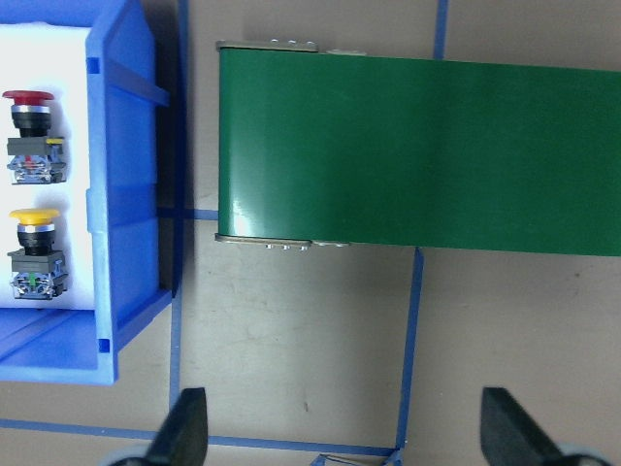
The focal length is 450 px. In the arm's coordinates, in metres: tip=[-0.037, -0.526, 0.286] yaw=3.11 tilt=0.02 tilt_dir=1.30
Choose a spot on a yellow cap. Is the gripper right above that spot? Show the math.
Yellow cap: pixel (29, 216)
Going straight down, the gripper lands at: (327, 256)
Gap right in the picture ≈ -0.262 m
Gap up in the picture ≈ 0.045 m
Picture right, in the arm's axes = (cos(yaw), sin(yaw)) = (cos(3.11), sin(3.11)) = (-1.000, 0.032)
Picture up, in the arm's axes = (-sin(yaw), cos(yaw)) = (-0.032, -1.000)
Move = gap right × picture right + gap up × picture up = -0.262 × (-1.000, 0.032) + 0.045 × (-0.032, -1.000) = (0.261, -0.053) m
Target = tip + move = (-0.037, -0.526) + (0.261, -0.053) = (0.224, -0.579) m
Distance to move = √(0.261² + (-0.053)²) = 0.266 m
Lined up (within 0.02 m)? 0.266 ≥ 0.02, so no
